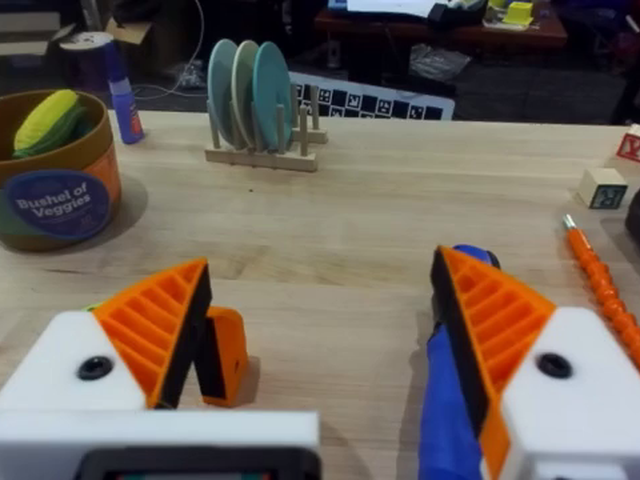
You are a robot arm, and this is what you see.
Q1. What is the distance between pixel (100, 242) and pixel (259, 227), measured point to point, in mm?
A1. 145 mm

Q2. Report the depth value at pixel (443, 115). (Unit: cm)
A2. 146.1 cm

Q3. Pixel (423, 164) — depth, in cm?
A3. 55.3 cm

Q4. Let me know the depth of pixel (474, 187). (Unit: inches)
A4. 20.4 in

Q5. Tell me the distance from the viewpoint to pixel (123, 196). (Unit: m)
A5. 0.500 m

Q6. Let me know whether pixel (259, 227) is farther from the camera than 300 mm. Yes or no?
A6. yes

